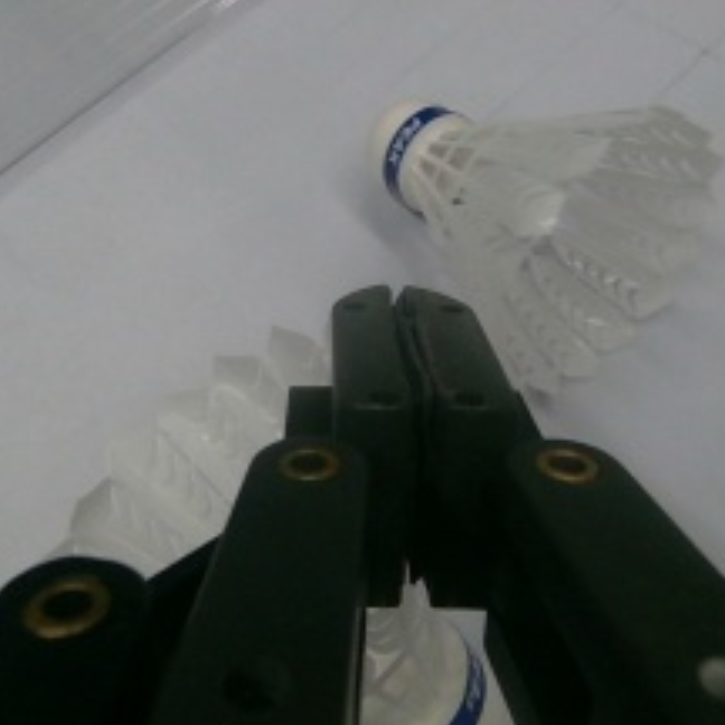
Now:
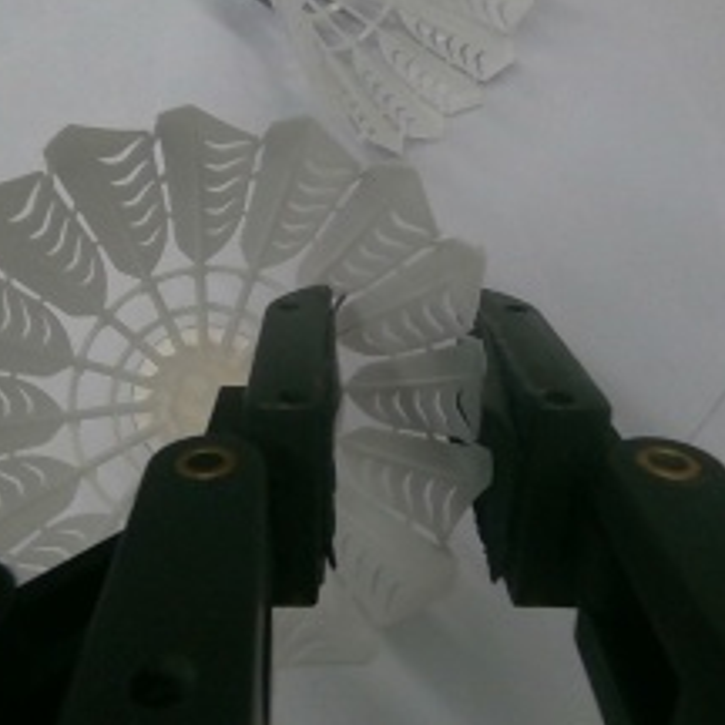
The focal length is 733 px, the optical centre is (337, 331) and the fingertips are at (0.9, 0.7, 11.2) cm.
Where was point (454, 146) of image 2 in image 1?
[606, 383]
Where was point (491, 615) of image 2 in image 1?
out of view
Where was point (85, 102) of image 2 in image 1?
[234, 303]
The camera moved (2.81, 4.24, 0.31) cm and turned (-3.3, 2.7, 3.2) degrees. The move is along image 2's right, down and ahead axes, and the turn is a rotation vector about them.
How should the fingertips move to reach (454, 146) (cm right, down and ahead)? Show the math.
In image 1: (606, 383)
Lens distortion: small
Without the rotation = (606, 383) rotated by (3.3, -2.7, -3.2) degrees = (568, 326)
Parallax in y = 326 - 146 = 180 px
Pixels from centre = 326 - 331 = -5 px
Depth = (focal length * move down - pixels from centre * move ahead) / parallax = (733 * 4.24 - (-5) * 0.31) / 180 = (3107.92 - (-1.55)) / 180 = 3109.47 / 180 = 17.3 cm
Right of the camera = (x - centre x) * depth / focal length = (454 - 337) * 17.3 / 733 = 2.8 cm
Down from the camera = (y - centre y) * depth / focal length = (146 - 331) * 17.3 / 733 = -4.4 cm
From the fingertips = (right, down, depth) - fingertips = (2.8, -4.4, 17.3) - (0.9, 0.7, 11.2) = (1.9, -5.1, 6.1) cm
Between the fingers? no
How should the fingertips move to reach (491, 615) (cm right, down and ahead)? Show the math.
In image 1: out of view, so can't triangulate
Depth by eye: about 12.9 cm
Right of the camera = (x - centre x) * depth / focal length = (491 - 337) * 12.9 / 733 = 2.7 cm
Down from the camera = (y - centre y) * depth / focal length = (615 - 331) * 12.9 / 733 = 5.0 cm
From the fingertips = (right, down, depth) - fingertips = (2.7, 5.0, 12.9) - (0.9, 0.7, 11.2) = (1.8, 4.3, 1.7) cm
Between the fingers? no
